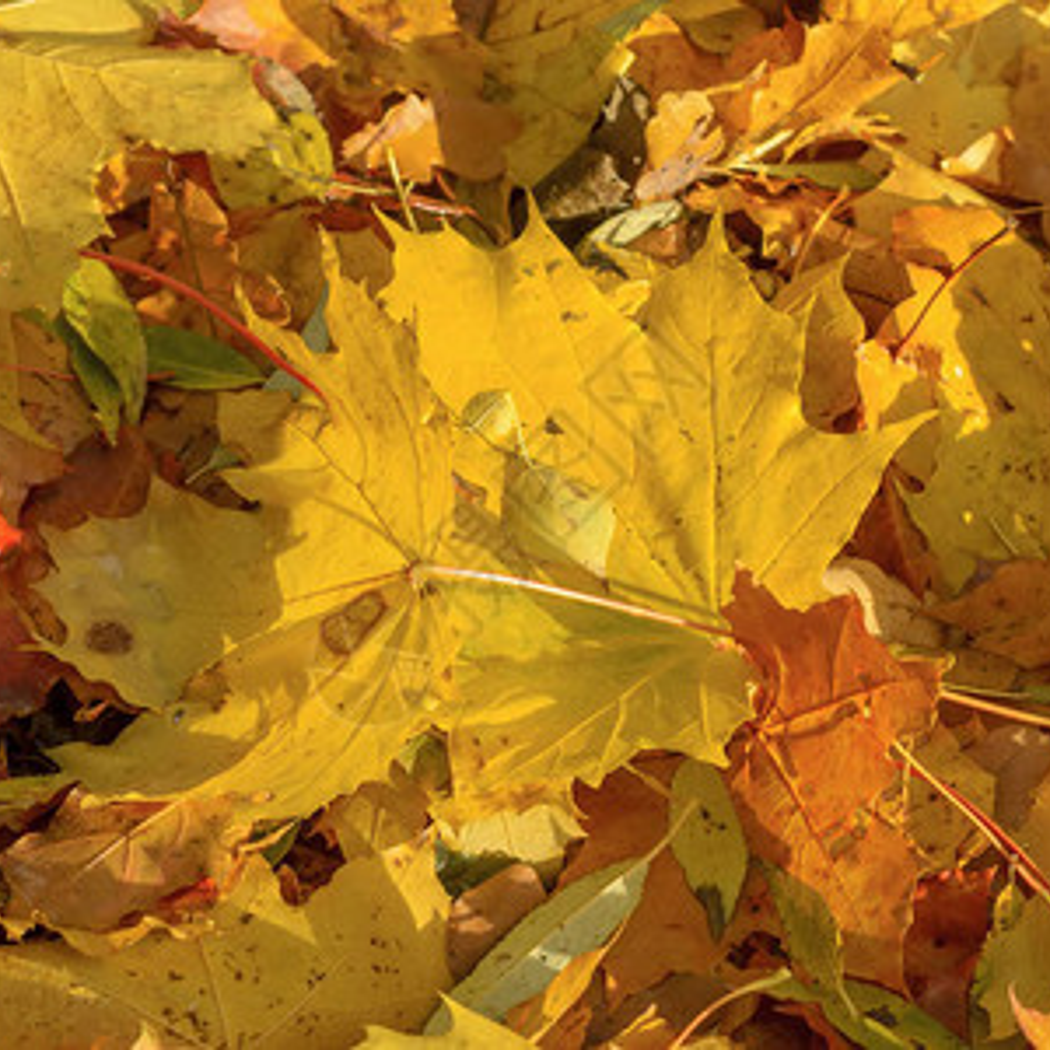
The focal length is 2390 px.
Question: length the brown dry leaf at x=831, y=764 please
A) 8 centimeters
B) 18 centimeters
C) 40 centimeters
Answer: A

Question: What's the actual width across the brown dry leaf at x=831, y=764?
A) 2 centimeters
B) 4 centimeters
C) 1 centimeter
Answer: B

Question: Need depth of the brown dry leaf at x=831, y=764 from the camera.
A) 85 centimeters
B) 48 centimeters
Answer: B

